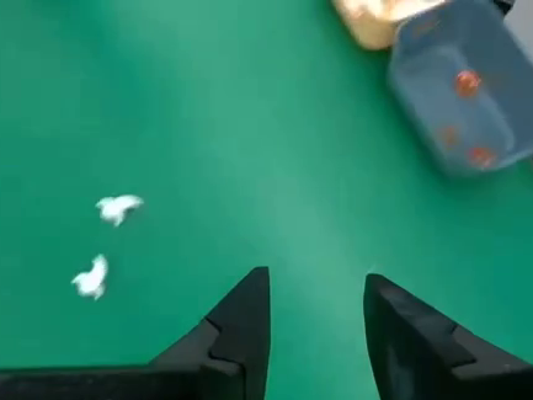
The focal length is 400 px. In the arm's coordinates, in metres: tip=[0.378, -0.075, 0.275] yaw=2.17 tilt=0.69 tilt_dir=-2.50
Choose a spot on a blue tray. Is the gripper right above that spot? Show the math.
Blue tray: pixel (475, 94)
Spot straight below the gripper: (304, 337)
Error right in the image ≈ 0.172 m
Error up in the image ≈ 0.230 m
Image right, in the arm's axes = (cos(yaw), sin(yaw)) = (cos(2.17), sin(2.17)) = (-0.564, 0.826)
Image up, in the arm's axes = (-sin(yaw), cos(yaw)) = (-0.826, -0.564)
Move = error right * image right + error up * image up = 0.172 * (-0.564, 0.826) + 0.230 * (-0.826, -0.564) = (-0.287, 0.012) m
Target = tip + move = (0.378, -0.075) + (-0.287, 0.012) = (0.091, -0.063) m
Length of the move = sqrt((-0.287)^2 + 0.012^2) = 0.287 m
Lined up (within 0.02 m)? 0.287 >= 0.02, so no
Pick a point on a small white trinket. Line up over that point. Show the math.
Small white trinket: pixel (113, 207)
Spot straight below the gripper: (304, 337)
Error right in the image ≈ -0.175 m
Error up in the image ≈ 0.114 m
Image right, in the arm's axes = (cos(yaw), sin(yaw)) = (cos(2.17), sin(2.17)) = (-0.564, 0.826)
Image up, in the arm's axes = (-sin(yaw), cos(yaw)) = (-0.826, -0.564)
Move = error right * image right + error up * image up = -0.175 * (-0.564, 0.826) + 0.114 * (-0.826, -0.564) = (0.005, -0.209) m
Target = tip + move = (0.378, -0.075) + (0.005, -0.209) = (0.383, -0.284) m
Length of the move = sqrt(0.005^2 + (-0.209)^2) = 0.209 m
Lined up before the move (within 0.02 m)? 0.209 >= 0.02, so no
